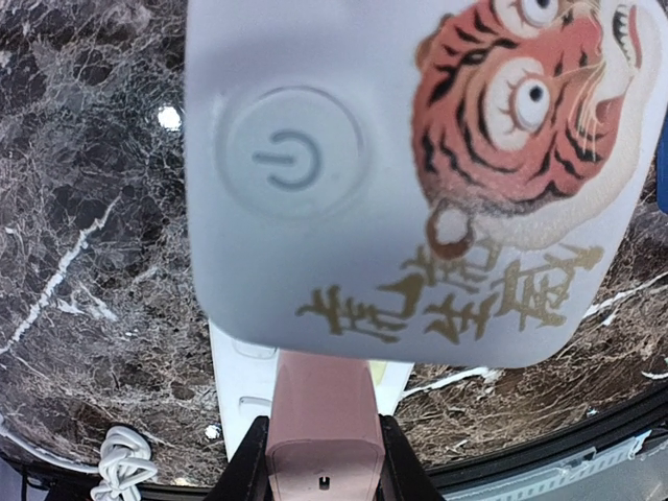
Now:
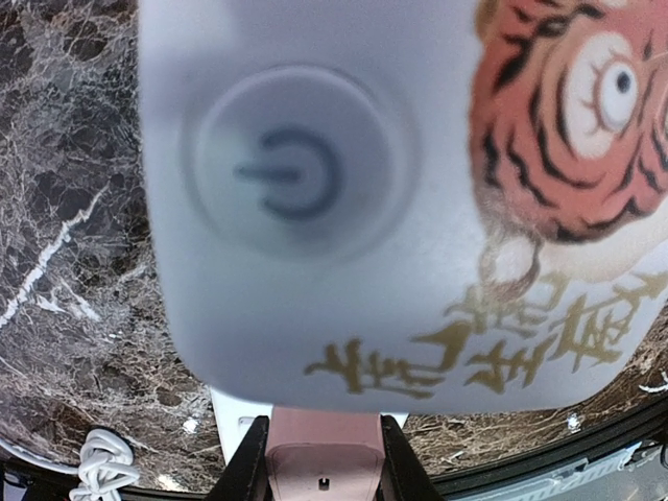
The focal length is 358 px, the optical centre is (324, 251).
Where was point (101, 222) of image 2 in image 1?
[115, 229]
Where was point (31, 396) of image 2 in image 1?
[53, 396]
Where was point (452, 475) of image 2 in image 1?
[458, 464]
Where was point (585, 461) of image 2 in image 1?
[593, 450]
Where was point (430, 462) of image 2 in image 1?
[435, 451]
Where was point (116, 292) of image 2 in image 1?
[131, 293]
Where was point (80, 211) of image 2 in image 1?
[96, 220]
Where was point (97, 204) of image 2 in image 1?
[111, 212]
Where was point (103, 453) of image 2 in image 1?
[122, 449]
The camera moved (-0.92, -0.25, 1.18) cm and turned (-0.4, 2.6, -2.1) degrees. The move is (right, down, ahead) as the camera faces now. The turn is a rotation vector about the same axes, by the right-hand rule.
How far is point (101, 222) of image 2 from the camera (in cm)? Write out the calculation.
Match in image 1: (115, 229)
Lens distortion: too large to triangulate
Estimated depth ≈ 12.3 cm
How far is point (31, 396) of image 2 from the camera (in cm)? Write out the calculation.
Match in image 1: (53, 396)
Lens distortion: too large to triangulate
Estimated depth ≈ 19.6 cm
